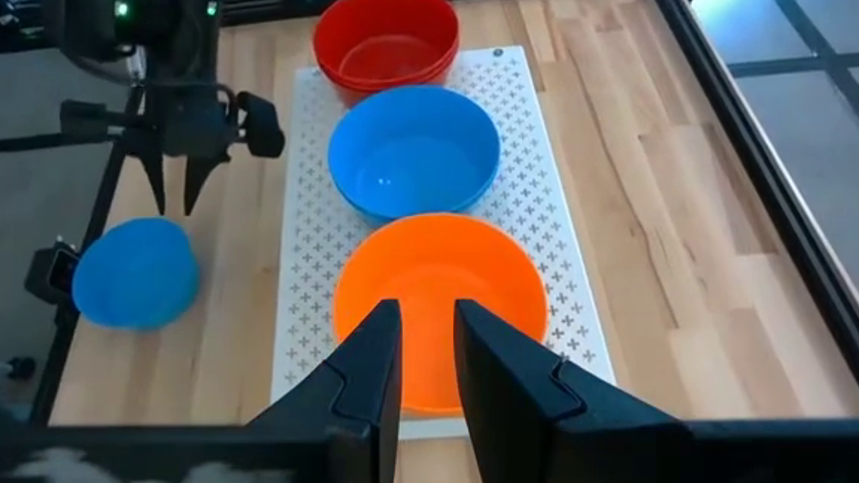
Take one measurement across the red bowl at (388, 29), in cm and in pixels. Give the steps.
Actual size ≈ 12.1 cm
Opposite edges: (315, 49), (457, 23)
Size in pixels = √((457 − 315)² + (49 − 23)²) = 144 px
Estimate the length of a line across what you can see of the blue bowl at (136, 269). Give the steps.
Actual size ≈ 11.8 cm
Opposite edges: (75, 273), (197, 273)
Size in pixels = 197 − 75 = 122 px
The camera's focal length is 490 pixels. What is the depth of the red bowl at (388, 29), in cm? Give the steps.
Distance from the camera = focal length × actual size ÷ size in pixels = 490 × 12.1 ÷ 144 = 41.2 cm
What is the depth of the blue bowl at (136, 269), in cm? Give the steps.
Distance from the camera = focal length × actual size ÷ size in pixels = 490 × 11.8 ÷ 122 = 47.4 cm
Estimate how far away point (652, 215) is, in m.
0.503
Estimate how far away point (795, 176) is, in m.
1.469
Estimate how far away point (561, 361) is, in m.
0.076
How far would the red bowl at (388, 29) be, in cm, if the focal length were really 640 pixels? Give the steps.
Distance from the camera = focal length × actual size ÷ size in pixels = 640 × 12.1 ÷ 144 = 53.8 cm
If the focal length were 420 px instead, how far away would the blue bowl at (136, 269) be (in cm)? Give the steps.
Distance from the camera = focal length × actual size ÷ size in pixels = 420 × 11.8 ÷ 122 = 40.6 cm
